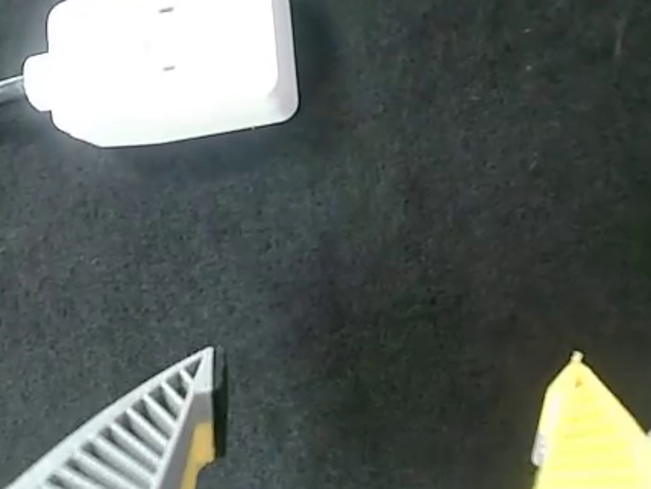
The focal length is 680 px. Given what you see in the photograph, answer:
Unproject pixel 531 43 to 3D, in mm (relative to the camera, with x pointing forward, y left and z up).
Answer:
(120, -34, 34)

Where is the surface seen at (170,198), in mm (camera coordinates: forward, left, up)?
(133, 30, 9)

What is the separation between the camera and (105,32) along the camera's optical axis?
0.12 metres

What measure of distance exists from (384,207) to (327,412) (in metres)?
0.04

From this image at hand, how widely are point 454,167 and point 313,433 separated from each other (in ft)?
0.17

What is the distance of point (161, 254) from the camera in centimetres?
13.2

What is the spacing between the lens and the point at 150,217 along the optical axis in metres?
0.13

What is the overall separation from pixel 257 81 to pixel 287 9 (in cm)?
1.9

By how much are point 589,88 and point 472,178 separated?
2.3 cm

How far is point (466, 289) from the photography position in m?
0.12

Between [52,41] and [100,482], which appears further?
[52,41]

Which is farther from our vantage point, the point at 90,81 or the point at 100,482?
the point at 90,81

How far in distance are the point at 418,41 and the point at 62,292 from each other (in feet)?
0.28

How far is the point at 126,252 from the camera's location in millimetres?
134

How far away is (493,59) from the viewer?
12.1 cm

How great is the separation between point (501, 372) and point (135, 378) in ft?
0.22

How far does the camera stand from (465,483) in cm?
11.4

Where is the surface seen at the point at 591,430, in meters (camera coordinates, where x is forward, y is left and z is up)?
(0.095, -0.036, -0.025)

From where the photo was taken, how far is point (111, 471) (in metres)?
0.09

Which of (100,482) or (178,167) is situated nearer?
(100,482)

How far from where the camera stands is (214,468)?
124mm
